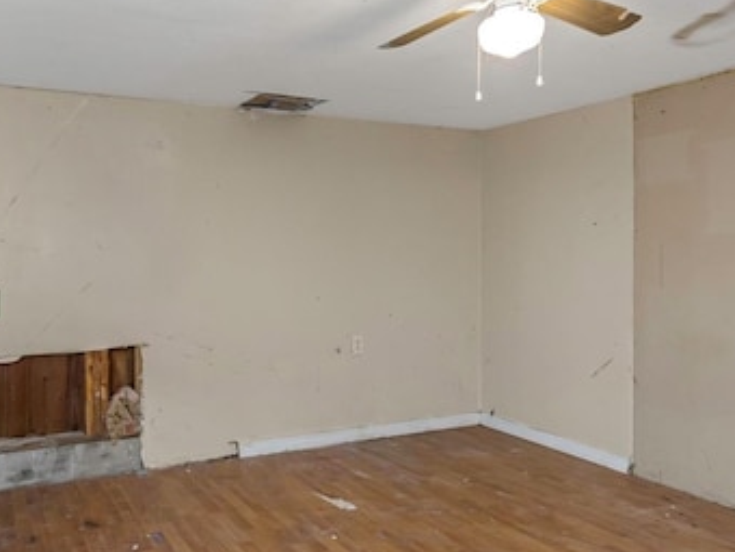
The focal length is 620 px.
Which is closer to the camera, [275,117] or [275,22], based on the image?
[275,22]

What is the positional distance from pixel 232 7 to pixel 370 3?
1.68 ft

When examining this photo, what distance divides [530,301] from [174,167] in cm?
267

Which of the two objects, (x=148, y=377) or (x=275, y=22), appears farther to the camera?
(x=148, y=377)

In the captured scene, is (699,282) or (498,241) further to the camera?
(498,241)

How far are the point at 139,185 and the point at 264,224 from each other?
878 millimetres

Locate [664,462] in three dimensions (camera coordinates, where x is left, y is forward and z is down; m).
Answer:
(-1.62, 3.99, 1.04)

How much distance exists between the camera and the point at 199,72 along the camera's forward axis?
305 centimetres

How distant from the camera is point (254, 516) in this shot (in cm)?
320

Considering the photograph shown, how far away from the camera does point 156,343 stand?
3.70 m

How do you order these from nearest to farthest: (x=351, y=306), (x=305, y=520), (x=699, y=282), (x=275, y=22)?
(x=275, y=22) < (x=305, y=520) < (x=699, y=282) < (x=351, y=306)

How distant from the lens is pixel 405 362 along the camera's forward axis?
4.75 meters

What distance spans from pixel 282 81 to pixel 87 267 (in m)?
1.57

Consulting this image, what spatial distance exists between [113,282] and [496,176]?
295 centimetres

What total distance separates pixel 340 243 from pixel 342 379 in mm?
956

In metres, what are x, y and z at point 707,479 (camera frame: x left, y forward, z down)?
(-1.75, 3.80, 1.06)

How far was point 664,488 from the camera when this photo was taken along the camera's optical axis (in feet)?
12.9

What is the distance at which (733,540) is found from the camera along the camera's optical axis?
3.33m

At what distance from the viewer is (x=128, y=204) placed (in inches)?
140

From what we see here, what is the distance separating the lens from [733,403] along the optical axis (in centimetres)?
369

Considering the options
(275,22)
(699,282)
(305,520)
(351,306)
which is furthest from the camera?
(351,306)

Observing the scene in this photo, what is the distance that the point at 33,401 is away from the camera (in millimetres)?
3437

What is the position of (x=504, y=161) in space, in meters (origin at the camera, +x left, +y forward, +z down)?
(-0.98, 4.88, -0.87)
